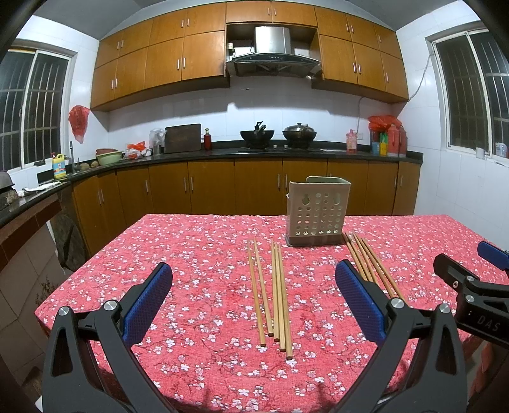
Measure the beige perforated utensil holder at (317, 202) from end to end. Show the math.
Real size ≈ 15.6 cm
Edges: (316, 245), (319, 176)
Size in the image = √((319 − 316)² + (245 − 176)²) = 69 px
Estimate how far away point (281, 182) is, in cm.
154.9
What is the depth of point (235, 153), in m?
1.474
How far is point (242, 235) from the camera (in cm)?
47.1
